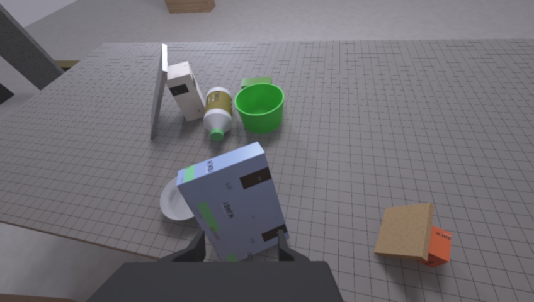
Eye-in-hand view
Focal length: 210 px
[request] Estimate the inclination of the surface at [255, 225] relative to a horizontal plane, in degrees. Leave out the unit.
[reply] 67
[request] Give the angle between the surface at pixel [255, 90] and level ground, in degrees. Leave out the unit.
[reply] 85
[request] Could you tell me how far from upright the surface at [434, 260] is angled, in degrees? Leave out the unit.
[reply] 0
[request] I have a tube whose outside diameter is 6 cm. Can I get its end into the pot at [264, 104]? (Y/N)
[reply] Y.
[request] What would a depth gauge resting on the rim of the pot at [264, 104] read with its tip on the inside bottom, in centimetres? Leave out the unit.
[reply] 7
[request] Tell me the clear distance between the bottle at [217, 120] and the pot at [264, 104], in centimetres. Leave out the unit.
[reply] 2
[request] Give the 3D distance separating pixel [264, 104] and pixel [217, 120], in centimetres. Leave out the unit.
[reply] 15
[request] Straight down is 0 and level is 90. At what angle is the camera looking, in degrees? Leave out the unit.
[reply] 38
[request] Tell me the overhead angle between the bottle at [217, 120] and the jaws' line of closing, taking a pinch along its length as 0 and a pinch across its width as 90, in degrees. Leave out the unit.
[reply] 85
